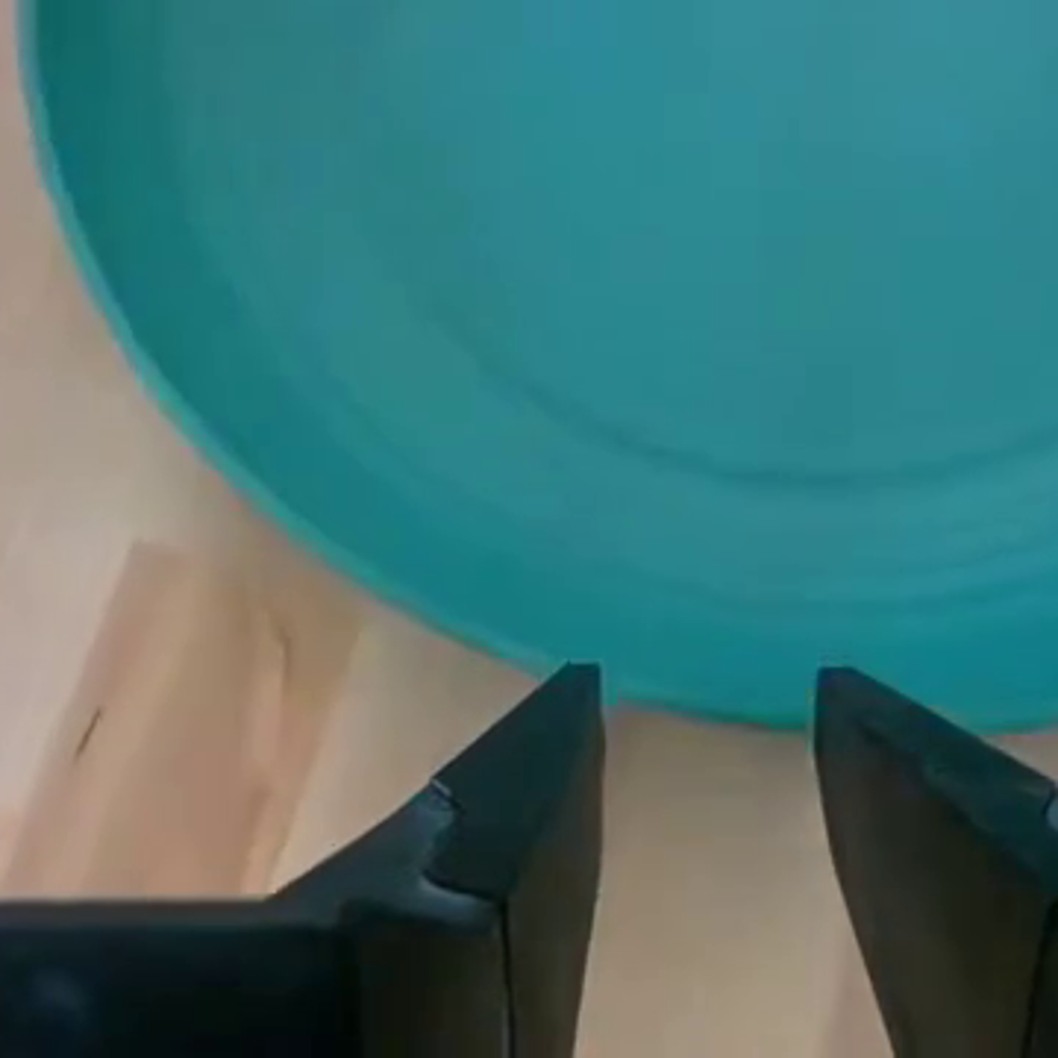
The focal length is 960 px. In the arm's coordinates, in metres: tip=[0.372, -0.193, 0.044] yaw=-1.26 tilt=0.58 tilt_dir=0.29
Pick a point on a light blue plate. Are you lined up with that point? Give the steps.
Light blue plate: at (947, 342)
Going straight down, the gripper lands at: (697, 714)
Gap right in the image ≈ 0.042 m
Gap up in the image ≈ 0.060 m
Image right, in the arm's axes = (cos(yaw), sin(yaw)) = (cos(-1.26), sin(-1.26)) = (0.306, -0.952)
Image up, in the arm's axes = (-sin(yaw), cos(yaw)) = (0.952, 0.306)
Move = gap right × image right + gap up × image up = 0.042 × (0.306, -0.952) + 0.060 × (0.952, 0.306) = (0.070, -0.022) m
Target = tip + move = (0.372, -0.193) + (0.070, -0.022) = (0.442, -0.215) m
Distance to move = √(0.070² + (-0.022)²) = 0.073 m
Lined up (within 0.02 m)? 0.073 ≥ 0.02, so no
